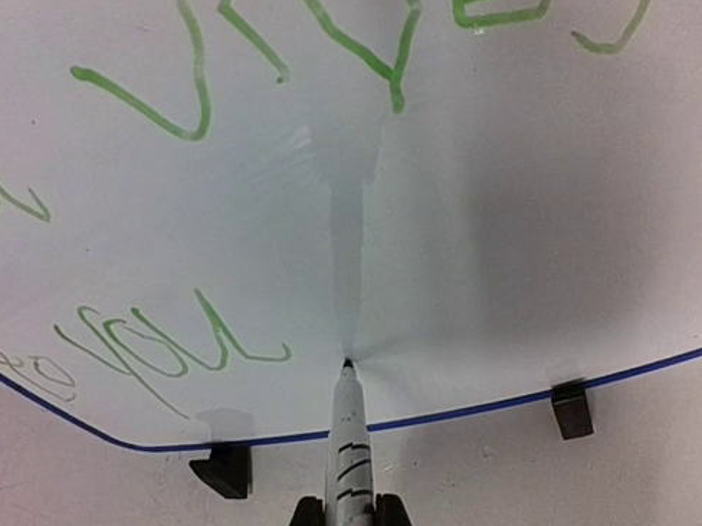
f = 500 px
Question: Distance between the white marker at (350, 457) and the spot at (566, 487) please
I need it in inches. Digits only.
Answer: 4.9

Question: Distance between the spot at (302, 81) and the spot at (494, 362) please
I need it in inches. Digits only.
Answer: 4.5

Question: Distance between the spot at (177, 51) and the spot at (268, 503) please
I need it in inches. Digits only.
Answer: 8.1

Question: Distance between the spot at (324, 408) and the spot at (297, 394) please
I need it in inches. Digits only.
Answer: 0.6

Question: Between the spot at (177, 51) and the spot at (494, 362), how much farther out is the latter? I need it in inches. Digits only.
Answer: 3.3

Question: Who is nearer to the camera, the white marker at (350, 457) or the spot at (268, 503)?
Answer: white marker at (350, 457)

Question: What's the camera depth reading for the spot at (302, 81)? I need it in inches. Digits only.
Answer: 3.0

